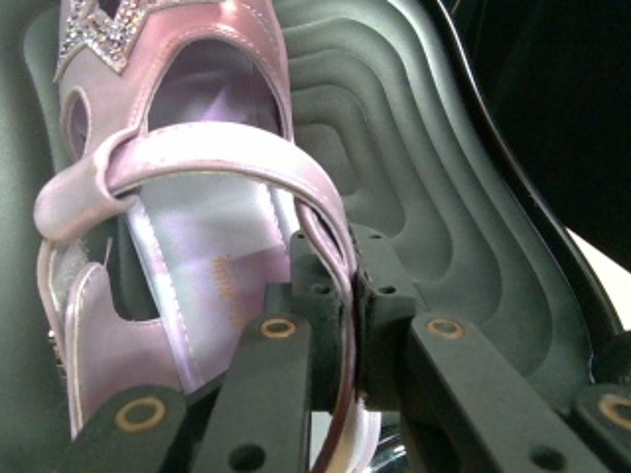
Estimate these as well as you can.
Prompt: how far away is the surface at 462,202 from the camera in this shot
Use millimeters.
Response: 215 millimeters from the camera.

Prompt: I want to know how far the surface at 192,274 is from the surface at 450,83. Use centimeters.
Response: Roughly 19.3 centimeters.

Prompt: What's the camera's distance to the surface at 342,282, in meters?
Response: Roughly 0.088 meters.

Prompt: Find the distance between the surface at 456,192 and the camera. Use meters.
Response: I'd say 0.216 meters.

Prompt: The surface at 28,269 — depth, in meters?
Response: The surface at 28,269 sits about 0.142 meters away.

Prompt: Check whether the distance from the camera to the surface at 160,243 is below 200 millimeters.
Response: yes

